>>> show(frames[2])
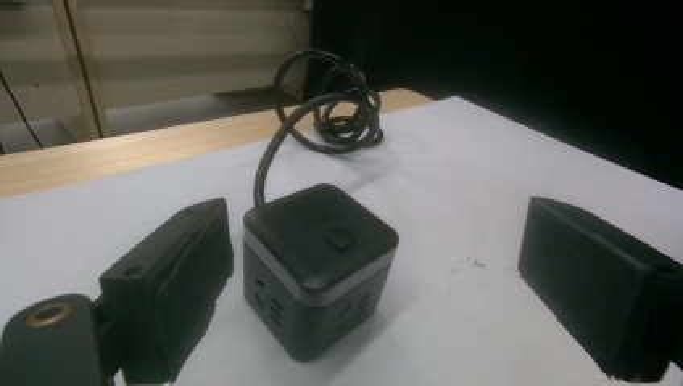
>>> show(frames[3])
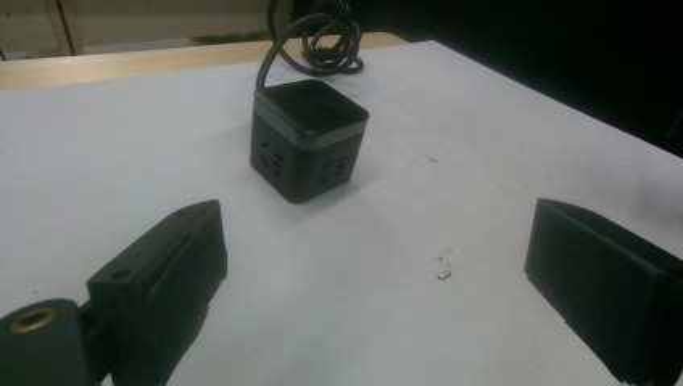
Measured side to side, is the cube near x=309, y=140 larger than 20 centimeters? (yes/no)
no
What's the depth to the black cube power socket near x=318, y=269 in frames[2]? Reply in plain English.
14.7 centimeters or so.
